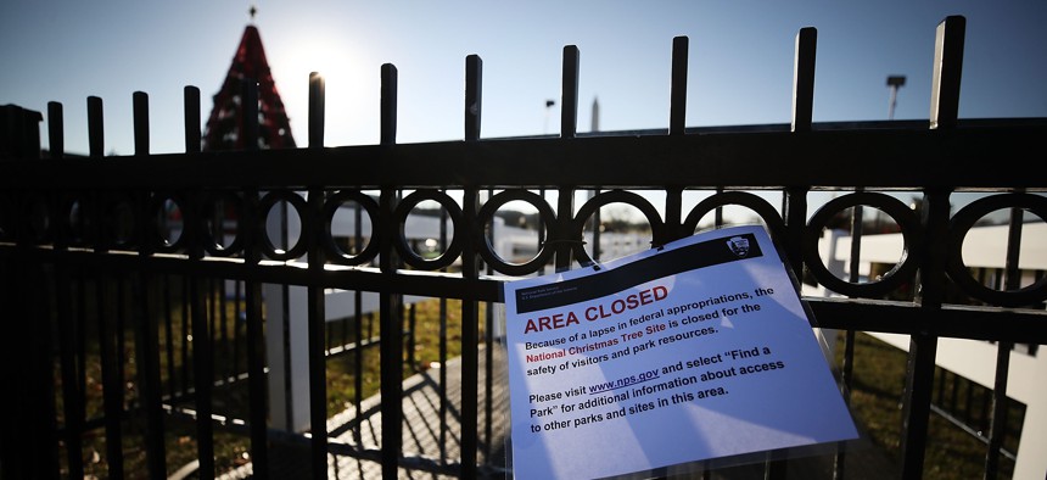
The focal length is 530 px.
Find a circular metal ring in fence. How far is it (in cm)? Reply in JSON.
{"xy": [888, 277], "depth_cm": 49.2}
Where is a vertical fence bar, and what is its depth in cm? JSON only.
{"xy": [565, 135], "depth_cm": 55.4}
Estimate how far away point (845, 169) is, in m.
0.48
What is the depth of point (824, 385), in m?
0.43
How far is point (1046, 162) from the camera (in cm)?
45.0
